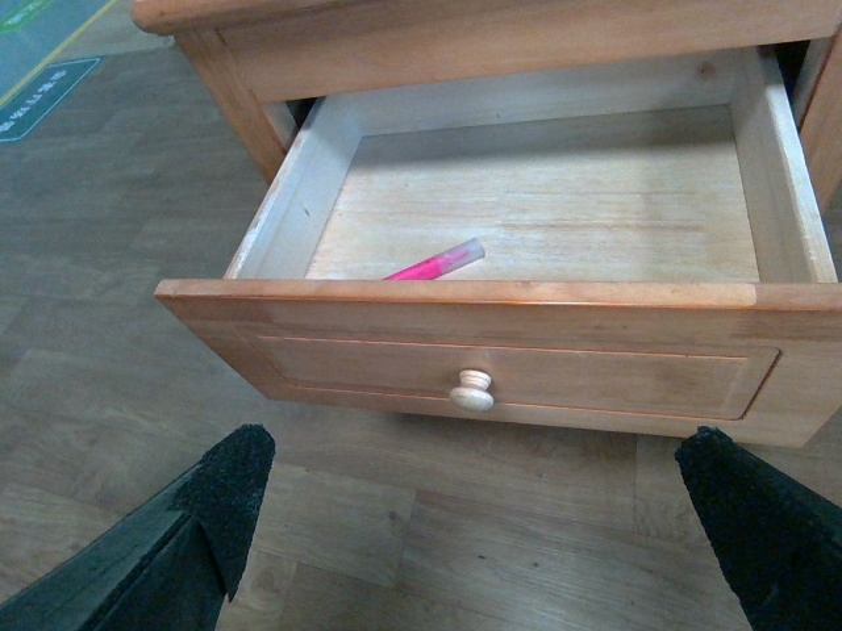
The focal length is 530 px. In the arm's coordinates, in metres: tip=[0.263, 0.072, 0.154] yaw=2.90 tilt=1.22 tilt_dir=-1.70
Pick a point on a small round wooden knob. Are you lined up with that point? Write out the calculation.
Small round wooden knob: pixel (472, 389)
Spot straight below the gripper: below the picture
Offset right in the picture ≈ -0.025 m
Offset up in the picture ≈ 0.112 m
Picture right, in the arm's axes = (cos(yaw), sin(yaw)) = (cos(2.90), sin(2.90)) = (-0.971, 0.239)
Picture up, in the arm's axes = (-sin(yaw), cos(yaw)) = (-0.239, -0.971)
Move = offset right · picture right + offset up · picture up = -0.025 · (-0.971, 0.239) + 0.112 · (-0.239, -0.971) = (-0.002, -0.115) m
Goal = tip + move = (0.263, 0.072) + (-0.002, -0.115) = (0.261, -0.043) m
Length of the move = √((-0.002)² + (-0.115)²) = 0.115 m
Lined up (within 0.02 m)? 0.115 ≥ 0.02, so no
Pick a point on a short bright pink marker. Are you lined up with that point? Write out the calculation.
Short bright pink marker: pixel (438, 262)
Spot straight below the gripper: below the picture
Offset right in the picture ≈ -0.049 m
Offset up in the picture ≈ 0.240 m
Picture right, in the arm's axes = (cos(yaw), sin(yaw)) = (cos(2.90), sin(2.90)) = (-0.971, 0.239)
Picture up, in the arm's axes = (-sin(yaw), cos(yaw)) = (-0.239, -0.971)
Move = offset right · picture right + offset up · picture up = -0.049 · (-0.971, 0.239) + 0.240 · (-0.239, -0.971) = (-0.010, -0.245) m
Goal = tip + move = (0.263, 0.072) + (-0.010, -0.245) = (0.253, -0.173) m
Length of the move = √((-0.010)² + (-0.245)²) = 0.245 m
Lined up (within 0.02 m)? 0.245 ≥ 0.02, so no
